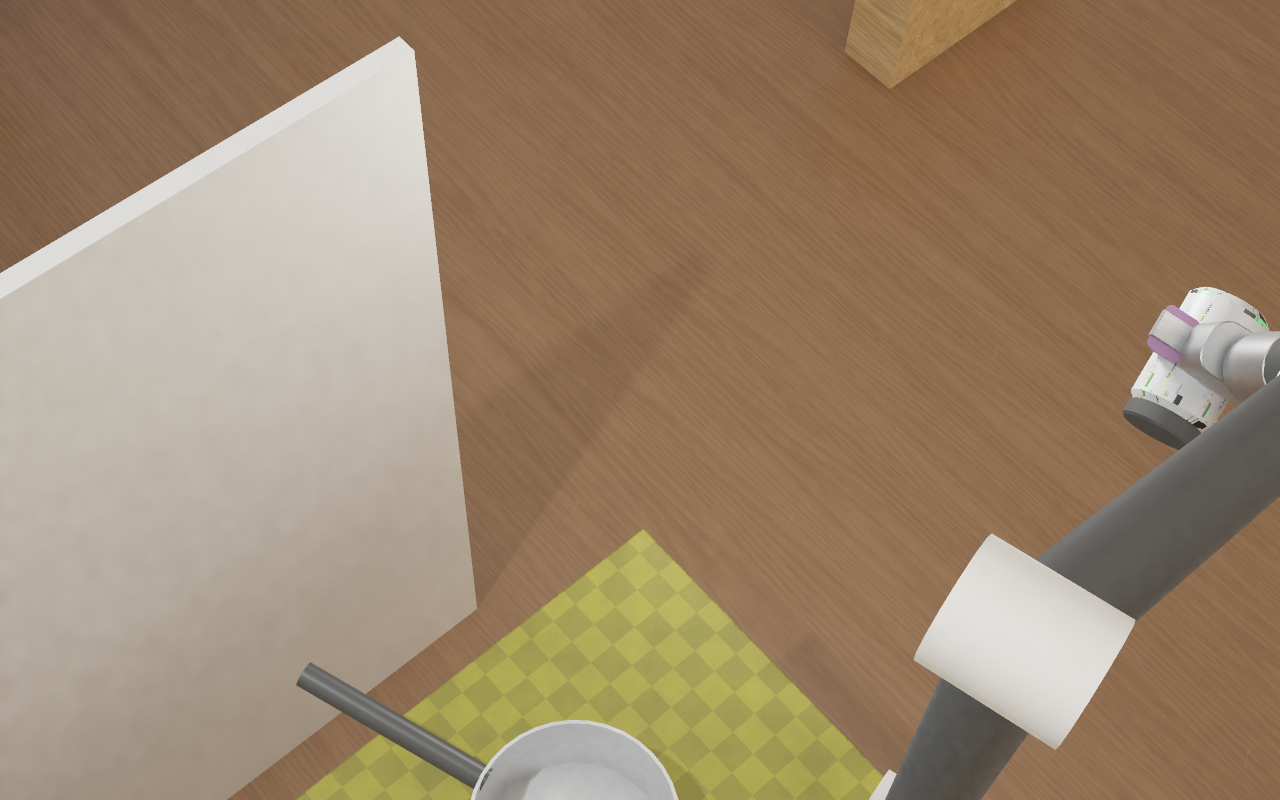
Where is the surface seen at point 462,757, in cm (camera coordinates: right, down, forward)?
(-14.3, 28.8, 135.8)

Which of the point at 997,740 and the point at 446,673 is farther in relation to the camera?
the point at 446,673

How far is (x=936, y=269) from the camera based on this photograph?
266.4 cm

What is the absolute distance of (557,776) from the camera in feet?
4.752

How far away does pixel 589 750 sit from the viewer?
4.685 feet

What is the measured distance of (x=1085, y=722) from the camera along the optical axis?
2.285 m

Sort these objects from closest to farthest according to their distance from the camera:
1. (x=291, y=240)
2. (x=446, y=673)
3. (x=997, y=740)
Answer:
(x=997, y=740) → (x=291, y=240) → (x=446, y=673)

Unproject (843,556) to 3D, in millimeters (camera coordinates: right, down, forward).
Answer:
(290, 223, 2400)

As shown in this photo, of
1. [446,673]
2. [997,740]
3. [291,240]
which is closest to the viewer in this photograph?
[997,740]

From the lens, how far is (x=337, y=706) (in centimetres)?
136.1

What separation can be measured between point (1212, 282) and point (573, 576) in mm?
1132

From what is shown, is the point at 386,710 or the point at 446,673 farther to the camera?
the point at 446,673

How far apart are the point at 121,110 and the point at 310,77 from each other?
311mm

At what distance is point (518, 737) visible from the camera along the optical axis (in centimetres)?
137.1

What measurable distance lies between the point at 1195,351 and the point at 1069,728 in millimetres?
525

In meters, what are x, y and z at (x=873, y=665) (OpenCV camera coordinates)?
(0.321, 0.365, 2.316)

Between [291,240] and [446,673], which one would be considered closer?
[291,240]

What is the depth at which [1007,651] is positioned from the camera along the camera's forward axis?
0.774 metres

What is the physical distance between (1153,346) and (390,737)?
2.195 ft

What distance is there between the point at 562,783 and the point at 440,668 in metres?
0.870

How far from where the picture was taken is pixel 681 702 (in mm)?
1491

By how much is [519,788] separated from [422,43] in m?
1.728

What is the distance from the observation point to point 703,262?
8.708 ft
